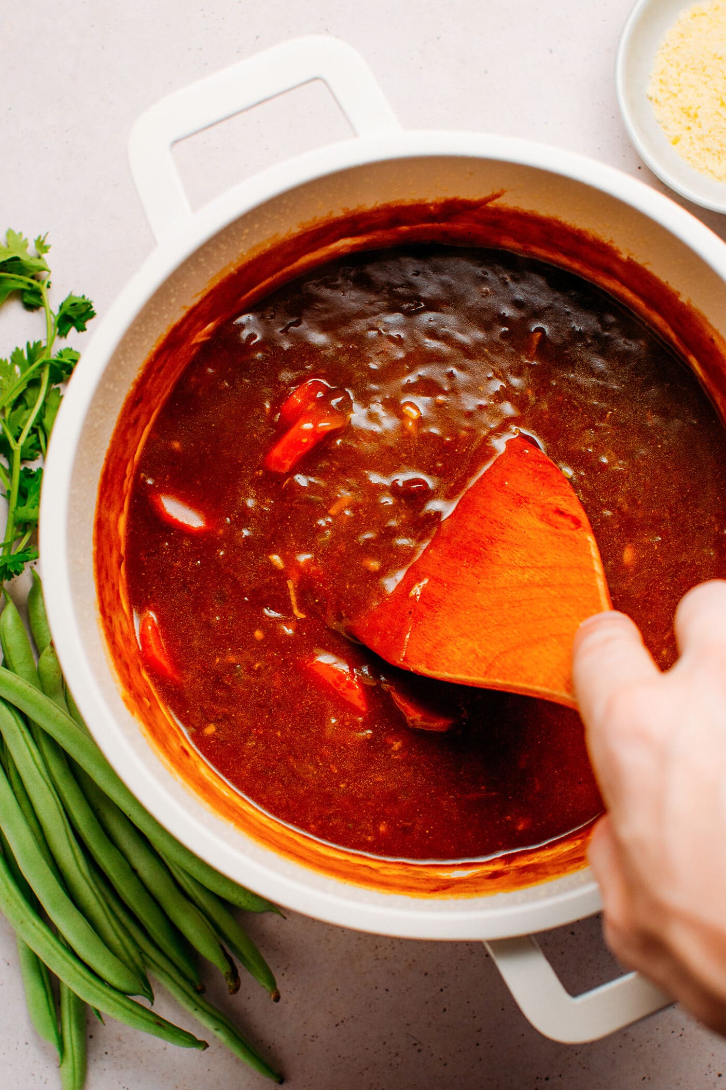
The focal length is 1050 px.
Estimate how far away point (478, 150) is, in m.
0.306
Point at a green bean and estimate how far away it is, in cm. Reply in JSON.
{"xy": [100, 837], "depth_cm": 38.3}
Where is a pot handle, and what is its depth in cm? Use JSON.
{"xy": [239, 98], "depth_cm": 31.5}
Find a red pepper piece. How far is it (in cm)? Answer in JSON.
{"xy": [304, 436], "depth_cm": 34.5}
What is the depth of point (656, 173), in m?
0.384
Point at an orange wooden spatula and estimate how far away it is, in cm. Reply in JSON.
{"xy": [499, 585], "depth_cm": 33.4}
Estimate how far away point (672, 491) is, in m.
0.351
